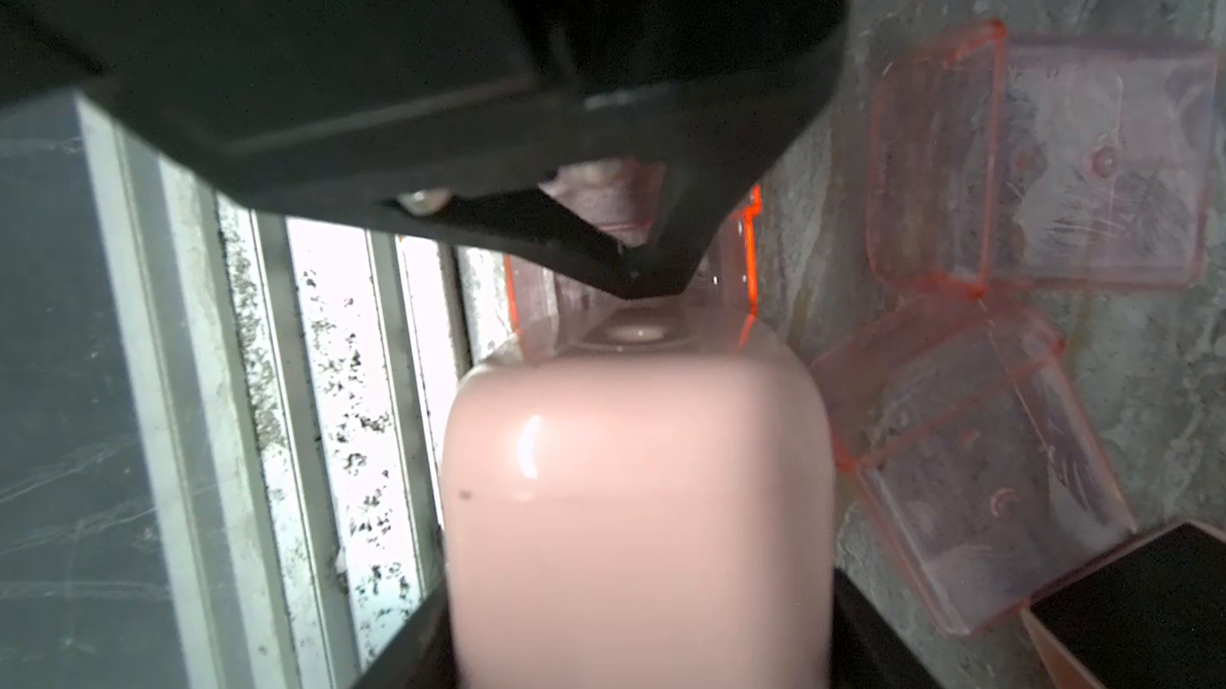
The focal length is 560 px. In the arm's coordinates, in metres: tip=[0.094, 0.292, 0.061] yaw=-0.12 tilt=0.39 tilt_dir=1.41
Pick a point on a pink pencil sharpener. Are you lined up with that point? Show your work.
Pink pencil sharpener: pixel (633, 489)
Spot straight below the gripper: (650, 606)
Gap right in the picture ≈ -0.002 m
Gap up in the picture ≈ 0.028 m
Picture right, in the arm's axes = (cos(yaw), sin(yaw)) = (cos(-0.12), sin(-0.12)) = (0.993, -0.120)
Picture up, in the arm's axes = (-sin(yaw), cos(yaw)) = (0.120, 0.993)
Move = gap right × picture right + gap up × picture up = -0.002 × (0.993, -0.120) + 0.028 × (0.120, 0.993) = (0.001, 0.028) m
Goal = tip + move = (0.094, 0.292) + (0.001, 0.028) = (0.095, 0.320) m
Distance to move = √(0.001² + 0.028²) = 0.028 m
Lined up (within 0.02 m)? 0.028 ≥ 0.02, so no
